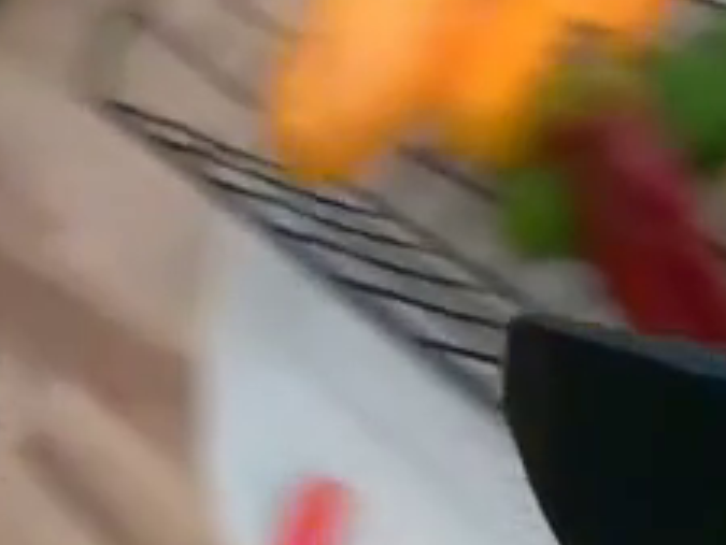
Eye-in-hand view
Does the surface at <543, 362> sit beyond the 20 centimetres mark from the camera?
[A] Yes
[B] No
B
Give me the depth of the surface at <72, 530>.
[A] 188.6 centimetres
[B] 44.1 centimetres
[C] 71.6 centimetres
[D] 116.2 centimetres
B
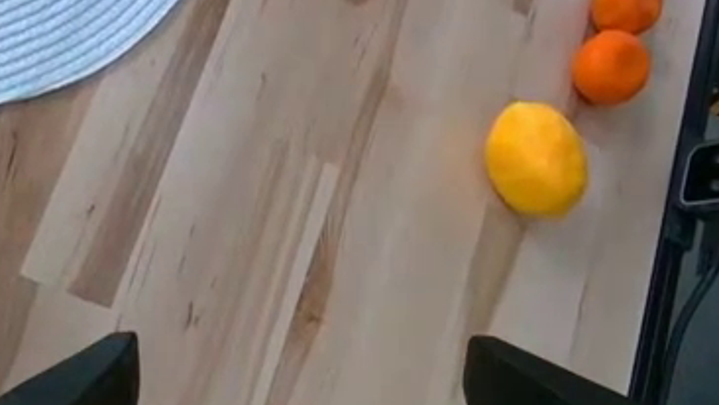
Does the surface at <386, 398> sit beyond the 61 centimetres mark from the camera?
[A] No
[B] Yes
A
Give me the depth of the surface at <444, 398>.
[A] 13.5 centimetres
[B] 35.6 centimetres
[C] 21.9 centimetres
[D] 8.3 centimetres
B
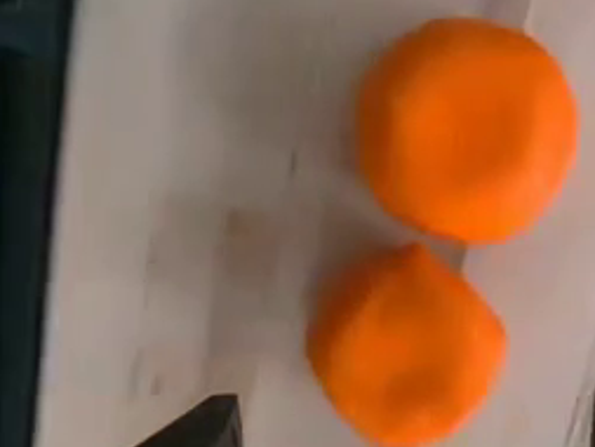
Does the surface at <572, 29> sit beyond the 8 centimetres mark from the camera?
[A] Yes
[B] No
A
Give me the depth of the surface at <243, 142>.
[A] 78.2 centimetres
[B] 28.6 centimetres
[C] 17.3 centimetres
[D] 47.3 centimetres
C
